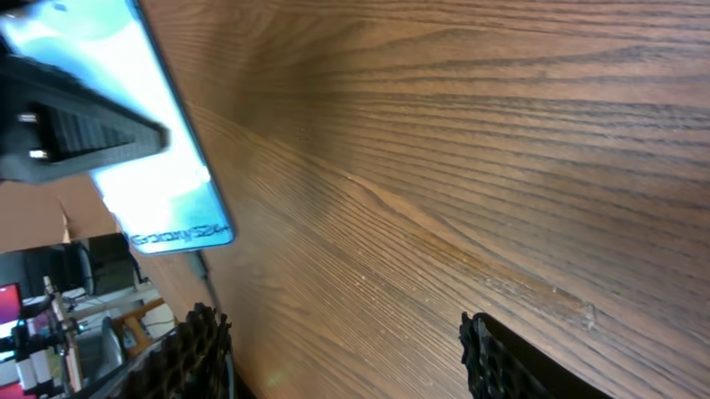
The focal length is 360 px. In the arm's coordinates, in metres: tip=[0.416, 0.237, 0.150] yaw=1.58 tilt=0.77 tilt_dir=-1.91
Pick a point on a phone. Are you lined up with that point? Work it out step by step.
Phone: at (87, 37)
Going straight down, the gripper lands at: (534, 220)
Gap right in the image ≈ -0.169 m
Gap up in the image ≈ 0.098 m
Image right, in the arm's axes = (cos(yaw), sin(yaw)) = (cos(1.58), sin(1.58)) = (-0.009, 1.000)
Image up, in the arm's axes = (-sin(yaw), cos(yaw)) = (-1.000, -0.009)
Move = gap right × image right + gap up × image up = -0.169 × (-0.009, 1.000) + 0.098 × (-1.000, -0.009) = (-0.096, -0.170) m
Goal = tip + move = (0.416, 0.237) + (-0.096, -0.170) = (0.320, 0.067) m
Length of the move = √((-0.096)² + (-0.170)²) = 0.195 m
Lined up (within 0.02 m)? 0.195 ≥ 0.02, so no
